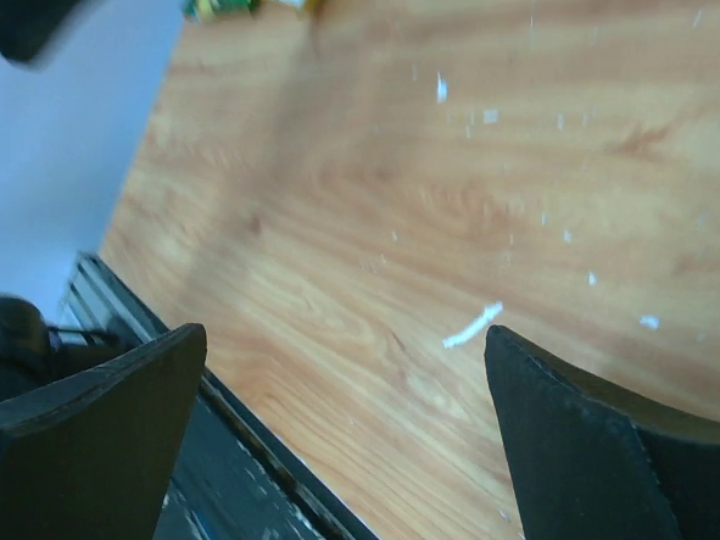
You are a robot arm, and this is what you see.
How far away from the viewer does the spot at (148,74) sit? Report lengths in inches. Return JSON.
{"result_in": 25.5}
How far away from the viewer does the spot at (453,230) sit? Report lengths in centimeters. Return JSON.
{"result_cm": 23.7}
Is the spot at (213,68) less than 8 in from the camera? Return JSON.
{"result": false}
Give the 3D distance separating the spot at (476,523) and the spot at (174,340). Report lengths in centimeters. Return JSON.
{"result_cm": 14.4}
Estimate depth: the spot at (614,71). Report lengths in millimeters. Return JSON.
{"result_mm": 200}
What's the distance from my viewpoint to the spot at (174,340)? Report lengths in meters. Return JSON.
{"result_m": 0.129}
